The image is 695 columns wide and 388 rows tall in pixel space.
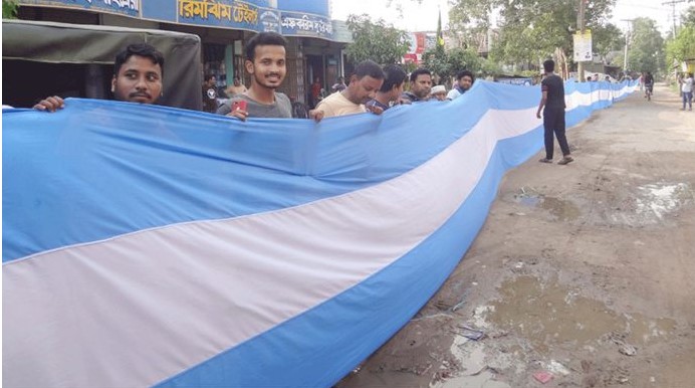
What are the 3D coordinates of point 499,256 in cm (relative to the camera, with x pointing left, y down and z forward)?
(-134, 55, 475)

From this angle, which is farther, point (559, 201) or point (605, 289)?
point (559, 201)

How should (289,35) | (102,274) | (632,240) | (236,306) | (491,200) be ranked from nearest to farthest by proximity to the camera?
(102,274), (236,306), (632,240), (491,200), (289,35)

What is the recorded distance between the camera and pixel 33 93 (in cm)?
402

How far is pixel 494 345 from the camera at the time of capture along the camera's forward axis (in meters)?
3.26

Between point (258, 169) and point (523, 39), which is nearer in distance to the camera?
point (258, 169)

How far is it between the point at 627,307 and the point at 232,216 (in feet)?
9.39

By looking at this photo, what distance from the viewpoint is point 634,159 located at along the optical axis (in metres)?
9.85

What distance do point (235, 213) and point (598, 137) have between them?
13204mm

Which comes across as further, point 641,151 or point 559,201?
point 641,151

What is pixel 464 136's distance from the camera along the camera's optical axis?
5168mm

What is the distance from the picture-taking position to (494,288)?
13.5 ft

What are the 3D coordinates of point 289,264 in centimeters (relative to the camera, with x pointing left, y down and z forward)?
(27, 33, 249)

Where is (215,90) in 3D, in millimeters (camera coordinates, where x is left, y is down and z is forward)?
(3061, -2386, 12453)

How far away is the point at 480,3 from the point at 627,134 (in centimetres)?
1922

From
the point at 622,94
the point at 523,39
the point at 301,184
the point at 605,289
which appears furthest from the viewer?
the point at 622,94

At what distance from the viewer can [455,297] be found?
3.97 meters

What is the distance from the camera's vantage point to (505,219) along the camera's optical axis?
233 inches

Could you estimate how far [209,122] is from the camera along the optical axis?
2.30 metres

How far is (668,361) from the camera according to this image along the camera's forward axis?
2.99m

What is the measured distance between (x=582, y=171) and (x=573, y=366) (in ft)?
21.1

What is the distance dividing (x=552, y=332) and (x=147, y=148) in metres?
2.67

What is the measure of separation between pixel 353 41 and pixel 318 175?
15.5m
